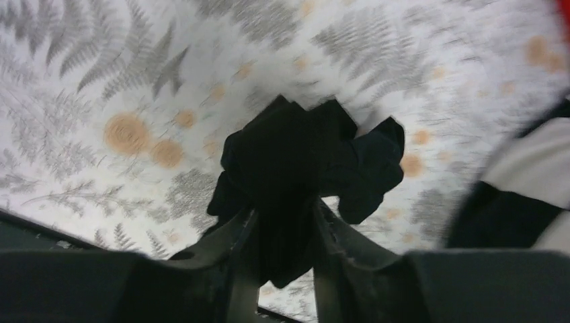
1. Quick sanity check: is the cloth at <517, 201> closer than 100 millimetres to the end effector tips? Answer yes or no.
no
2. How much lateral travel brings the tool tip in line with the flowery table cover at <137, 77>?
left by 0.144 metres
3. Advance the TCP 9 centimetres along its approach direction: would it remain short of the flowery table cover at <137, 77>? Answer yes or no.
yes
